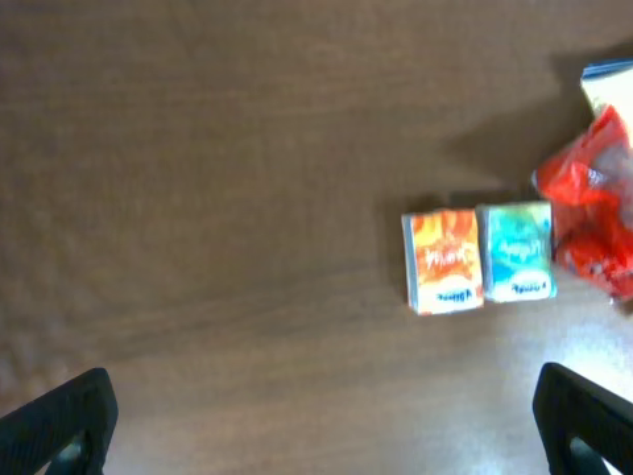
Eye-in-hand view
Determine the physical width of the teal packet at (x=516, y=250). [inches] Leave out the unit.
2.1
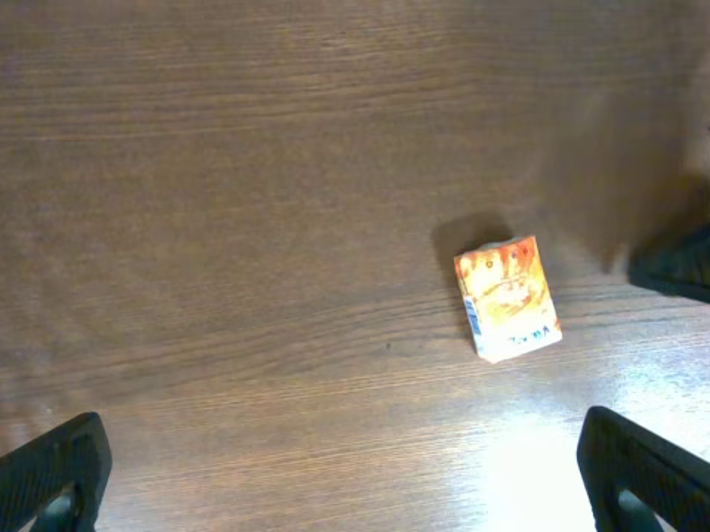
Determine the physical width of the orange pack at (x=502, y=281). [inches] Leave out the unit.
2.2
